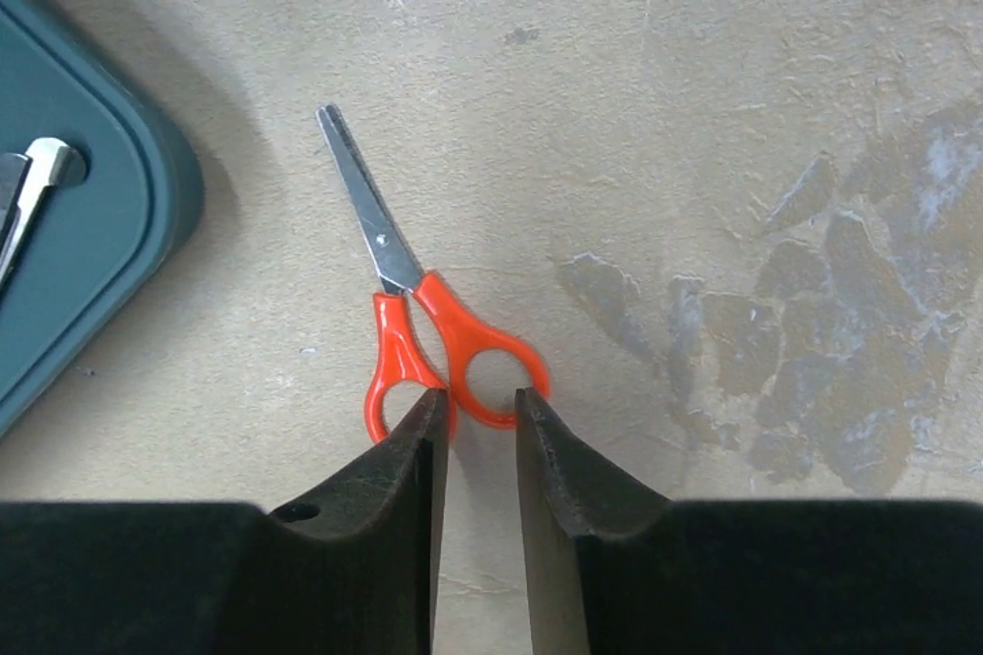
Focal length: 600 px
how far is the orange scissors in front of gripper along the direction its pointing
(Unit: centimetres)

1.3

How far forward until the jaws are level with the teal tray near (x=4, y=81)? (Unit: centimetres)

4.4

Looking down from my wrist, is the teal tray off to my left? True or false?

True

What's the lateral misalignment of the orange scissors relative to the jaws? (Unit: centimetres)

0.3 to the left

